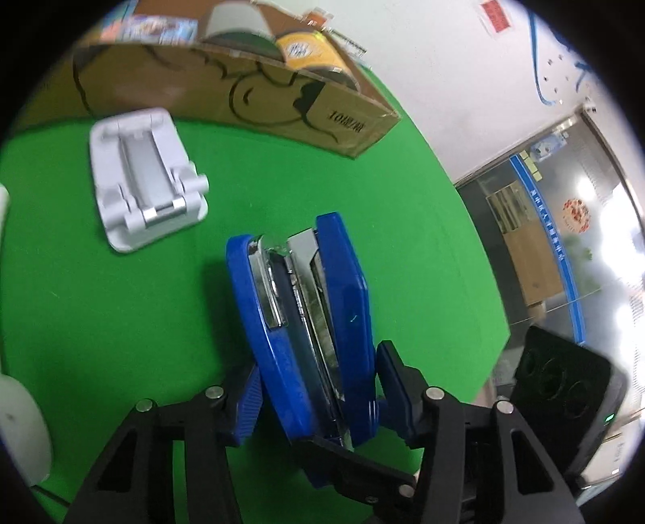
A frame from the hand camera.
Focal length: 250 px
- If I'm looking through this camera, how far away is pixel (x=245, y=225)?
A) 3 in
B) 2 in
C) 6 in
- C)
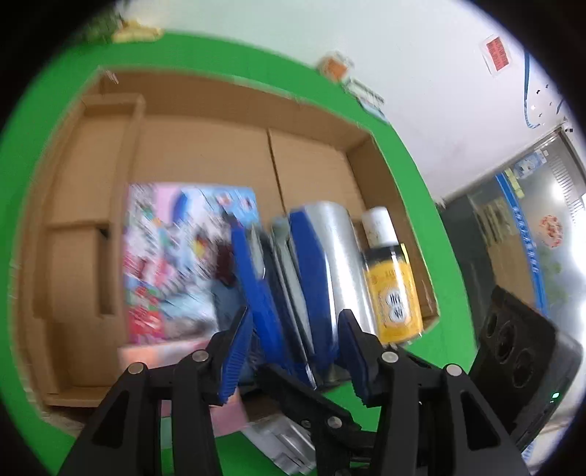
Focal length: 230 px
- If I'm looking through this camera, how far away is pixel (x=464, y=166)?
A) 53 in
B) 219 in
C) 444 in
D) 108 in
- A)
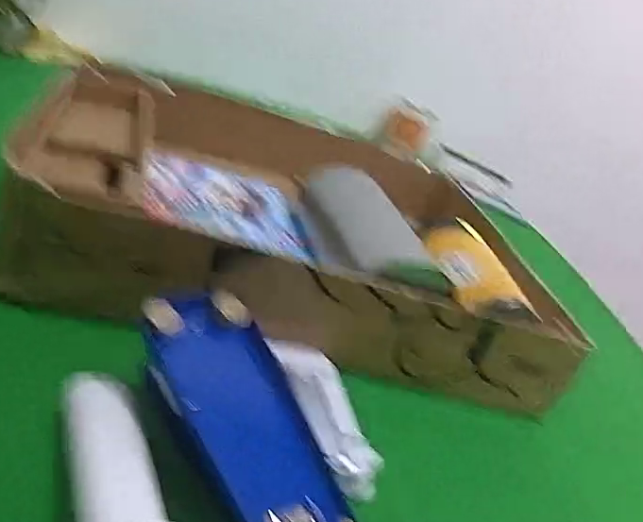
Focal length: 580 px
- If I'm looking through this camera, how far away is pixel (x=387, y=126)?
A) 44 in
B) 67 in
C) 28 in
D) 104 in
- A)
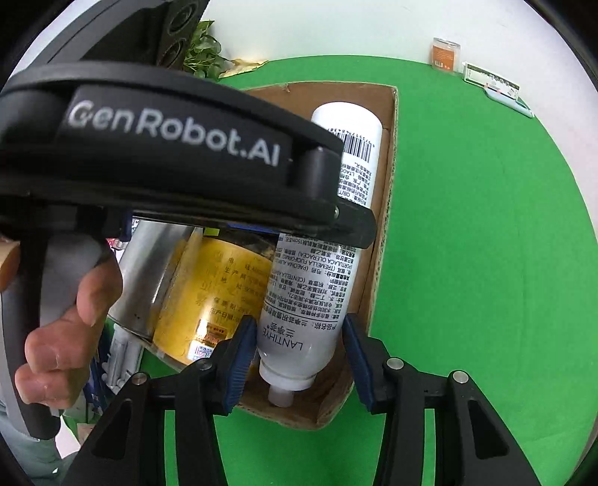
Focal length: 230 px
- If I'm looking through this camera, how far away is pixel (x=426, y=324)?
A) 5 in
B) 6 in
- B)
